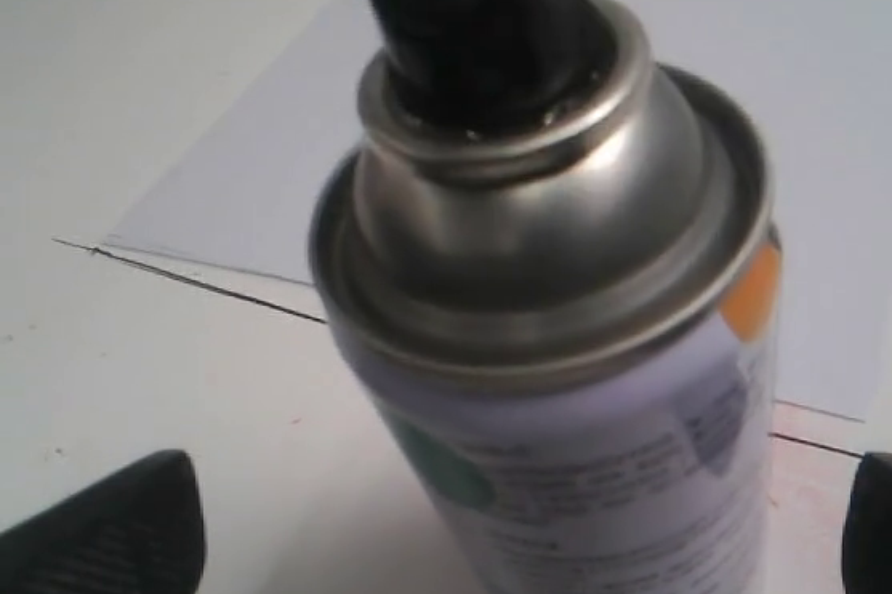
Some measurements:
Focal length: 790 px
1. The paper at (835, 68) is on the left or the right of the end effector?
right
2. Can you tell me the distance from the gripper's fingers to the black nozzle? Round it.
7 centimeters
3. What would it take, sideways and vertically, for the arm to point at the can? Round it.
0 centimeters to the right; 5 centimeters up
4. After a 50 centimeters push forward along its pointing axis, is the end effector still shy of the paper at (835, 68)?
no
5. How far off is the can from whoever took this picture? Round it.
8 centimeters
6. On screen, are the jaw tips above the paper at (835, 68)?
no
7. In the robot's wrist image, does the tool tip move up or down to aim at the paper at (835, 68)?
up
